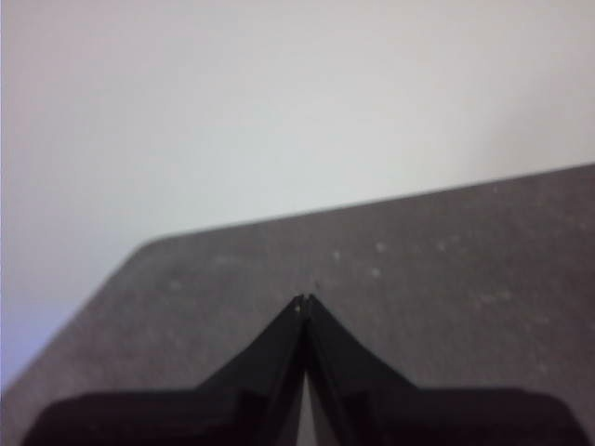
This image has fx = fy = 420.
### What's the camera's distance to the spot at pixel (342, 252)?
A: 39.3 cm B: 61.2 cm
B: 61.2 cm

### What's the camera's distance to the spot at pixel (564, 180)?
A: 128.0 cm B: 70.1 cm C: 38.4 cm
B: 70.1 cm

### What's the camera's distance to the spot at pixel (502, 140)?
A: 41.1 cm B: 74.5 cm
B: 74.5 cm

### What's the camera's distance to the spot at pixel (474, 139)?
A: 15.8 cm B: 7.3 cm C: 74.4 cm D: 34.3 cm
C: 74.4 cm

